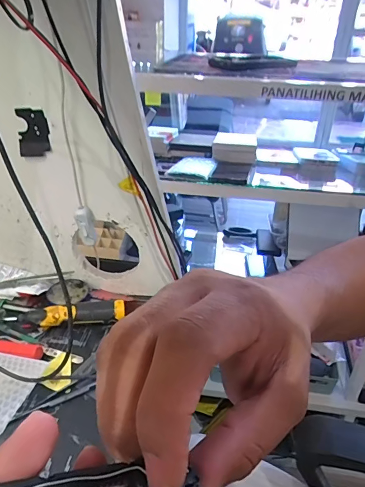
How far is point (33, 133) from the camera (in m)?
0.456
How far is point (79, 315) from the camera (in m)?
0.504
